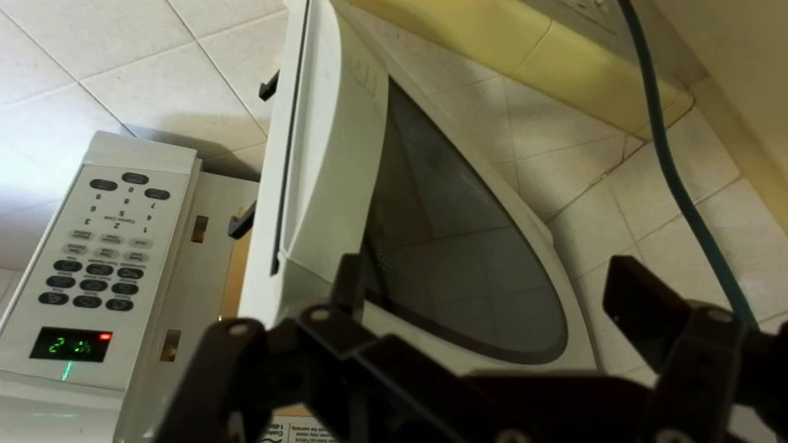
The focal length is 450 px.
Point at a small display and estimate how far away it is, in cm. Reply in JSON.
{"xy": [71, 346], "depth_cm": 27.5}
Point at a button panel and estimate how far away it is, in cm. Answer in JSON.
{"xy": [101, 267], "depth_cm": 30.8}
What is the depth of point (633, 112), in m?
0.411
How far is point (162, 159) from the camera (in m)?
0.376
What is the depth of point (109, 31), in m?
0.324
